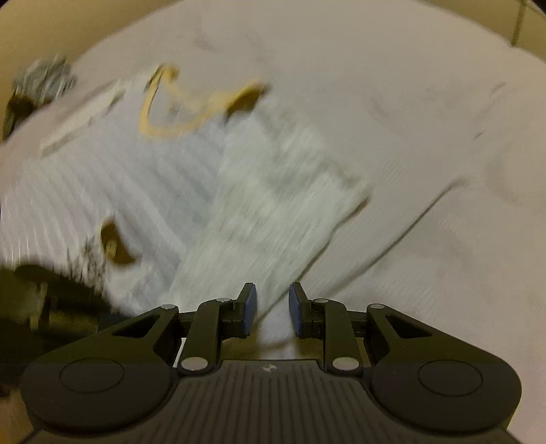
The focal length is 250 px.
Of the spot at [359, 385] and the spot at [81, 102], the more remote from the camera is the spot at [81, 102].
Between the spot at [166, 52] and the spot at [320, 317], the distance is 52.7 centimetres.
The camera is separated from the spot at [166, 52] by 37.3 centimetres.
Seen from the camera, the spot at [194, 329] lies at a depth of 7.8 centimetres.
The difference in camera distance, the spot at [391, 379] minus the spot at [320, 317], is -4.7 centimetres.
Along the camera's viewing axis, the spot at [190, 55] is 33.9 centimetres out.
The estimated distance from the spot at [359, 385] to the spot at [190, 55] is 47.3 centimetres.
